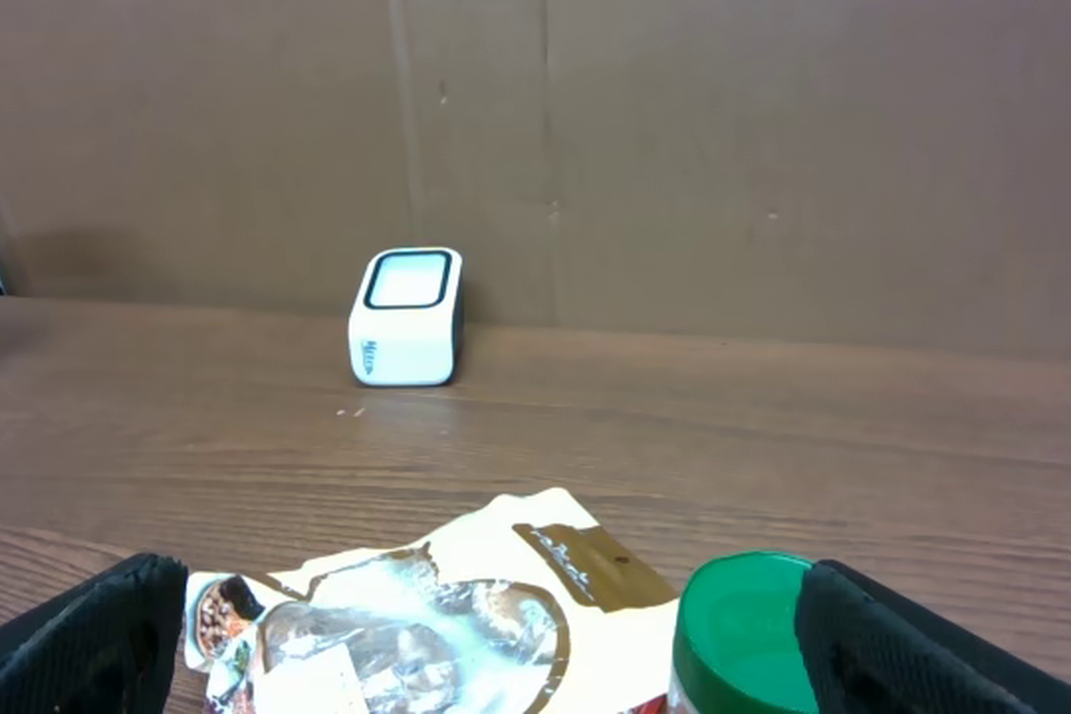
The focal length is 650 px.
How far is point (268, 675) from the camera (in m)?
0.266
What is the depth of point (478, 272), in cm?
67.1
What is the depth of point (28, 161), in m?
0.823
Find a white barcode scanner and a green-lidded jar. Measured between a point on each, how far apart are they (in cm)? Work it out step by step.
White barcode scanner: at (407, 316), depth ≈ 54.6 cm
Green-lidded jar: at (758, 639), depth ≈ 20.3 cm
Gap in the image plane ≈ 19.9 cm
Depth gap = 54.6 - 20.3 = 34.3 cm
Total distance = sqrt(gap in the image plane^2 + depth gap^2) = sqrt(19.9^2 + 34.3^2) = 39.7 cm
